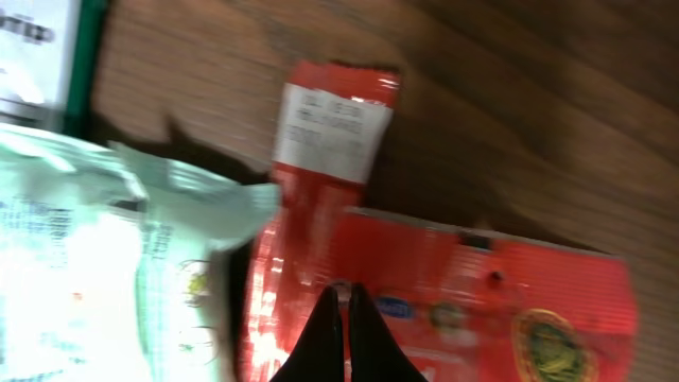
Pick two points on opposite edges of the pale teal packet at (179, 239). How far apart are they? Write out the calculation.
True size ~ 5.9 cm
Endpoints: (149, 362), (197, 167)
Size in pixels = sqrt((197 - 149)**2 + (362 - 167)**2) = 201 px
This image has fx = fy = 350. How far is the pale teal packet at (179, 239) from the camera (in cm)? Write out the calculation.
Depth = focal length * true size / size in pixels = 350 * 5.9 / 201 = 10.3 cm
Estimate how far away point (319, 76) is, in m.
0.111
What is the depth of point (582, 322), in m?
0.124
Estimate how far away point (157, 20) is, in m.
0.108
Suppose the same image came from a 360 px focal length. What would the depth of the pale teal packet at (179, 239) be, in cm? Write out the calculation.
Depth = focal length * true size / size in pixels = 360 * 5.9 / 201 = 10.6 cm
